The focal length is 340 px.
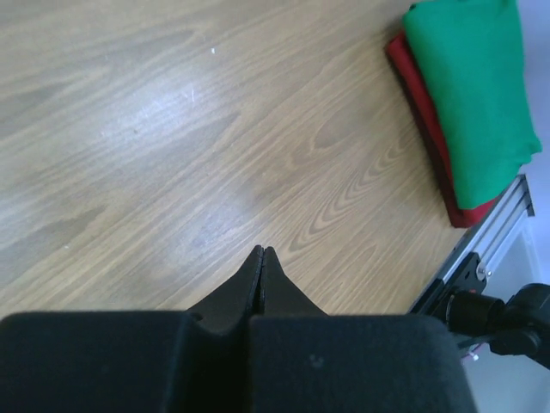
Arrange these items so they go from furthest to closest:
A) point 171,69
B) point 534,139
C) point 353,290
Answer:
point 534,139 > point 353,290 > point 171,69

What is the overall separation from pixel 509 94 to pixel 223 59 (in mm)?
368

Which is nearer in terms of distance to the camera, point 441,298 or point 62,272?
point 62,272

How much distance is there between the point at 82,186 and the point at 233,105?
13.6 cm

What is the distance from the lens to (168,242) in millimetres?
263

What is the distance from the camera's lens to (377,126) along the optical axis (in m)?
0.394

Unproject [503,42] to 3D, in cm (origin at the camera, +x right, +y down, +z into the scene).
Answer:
(28.3, -21.1, 41.7)

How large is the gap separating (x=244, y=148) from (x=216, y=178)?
3.8cm

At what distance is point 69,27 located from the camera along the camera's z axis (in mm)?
221

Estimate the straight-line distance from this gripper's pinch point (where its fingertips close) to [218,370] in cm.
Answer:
9.7

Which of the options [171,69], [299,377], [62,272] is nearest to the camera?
[299,377]

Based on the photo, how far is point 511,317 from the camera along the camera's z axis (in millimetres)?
391

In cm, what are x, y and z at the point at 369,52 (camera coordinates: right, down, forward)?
(10.6, -18.1, 38.3)

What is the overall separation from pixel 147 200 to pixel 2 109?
101mm

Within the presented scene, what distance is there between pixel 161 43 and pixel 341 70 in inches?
7.48

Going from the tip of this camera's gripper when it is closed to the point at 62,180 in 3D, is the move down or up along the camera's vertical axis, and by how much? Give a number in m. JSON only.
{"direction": "up", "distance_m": 0.039}

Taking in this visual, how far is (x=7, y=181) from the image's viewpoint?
0.206 metres

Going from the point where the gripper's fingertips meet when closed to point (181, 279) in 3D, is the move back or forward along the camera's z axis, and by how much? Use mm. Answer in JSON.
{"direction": "forward", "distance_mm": 121}

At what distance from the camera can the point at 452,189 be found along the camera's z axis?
17.77 inches

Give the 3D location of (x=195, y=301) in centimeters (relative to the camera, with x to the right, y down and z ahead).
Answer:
(-6.8, 7.5, 27.8)

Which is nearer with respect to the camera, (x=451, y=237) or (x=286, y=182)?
(x=286, y=182)

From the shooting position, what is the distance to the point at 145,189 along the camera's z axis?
0.252 m

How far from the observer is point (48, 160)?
0.713 feet

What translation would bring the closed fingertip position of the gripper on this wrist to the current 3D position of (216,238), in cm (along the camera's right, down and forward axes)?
(-4.5, 0.5, 13.7)

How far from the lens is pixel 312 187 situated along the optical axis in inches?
13.49

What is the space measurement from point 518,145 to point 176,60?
0.424m

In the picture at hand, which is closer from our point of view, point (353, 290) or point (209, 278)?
point (209, 278)
